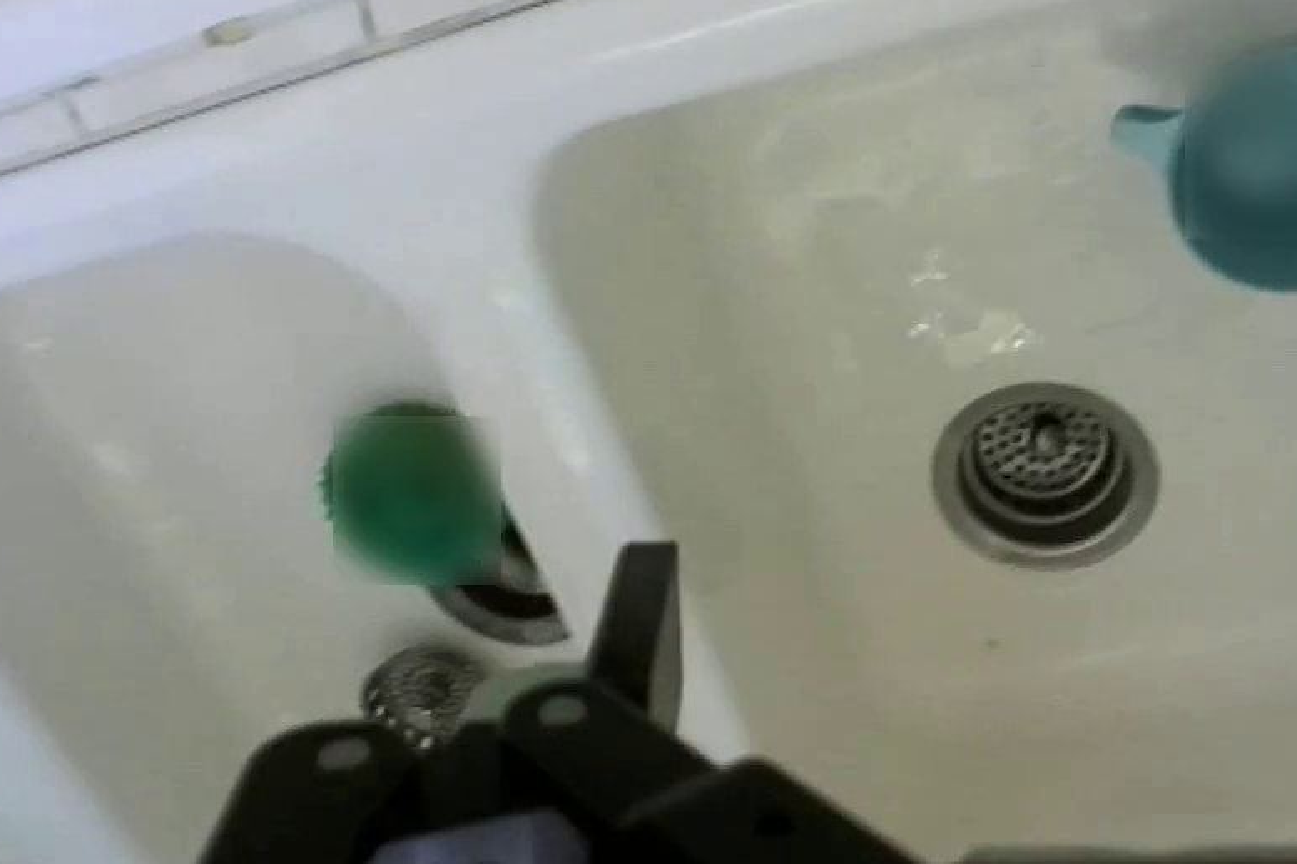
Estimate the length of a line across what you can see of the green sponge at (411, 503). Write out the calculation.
Actual span ≈ 10.1 cm
Opposite edges: (411, 403), (411, 582)
Apparent span = 582 − 403 = 179 px
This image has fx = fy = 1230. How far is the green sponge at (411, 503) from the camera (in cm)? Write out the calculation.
Depth = focal length × actual span ÷ apparent span = 1230 × 10.1 ÷ 179 = 69.4 cm
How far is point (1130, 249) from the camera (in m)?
0.553
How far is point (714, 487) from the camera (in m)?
0.547
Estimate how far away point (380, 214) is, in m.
0.407
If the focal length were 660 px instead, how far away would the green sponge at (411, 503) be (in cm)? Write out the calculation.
Depth = focal length × actual span ÷ apparent span = 660 × 10.1 ÷ 179 = 37.2 cm
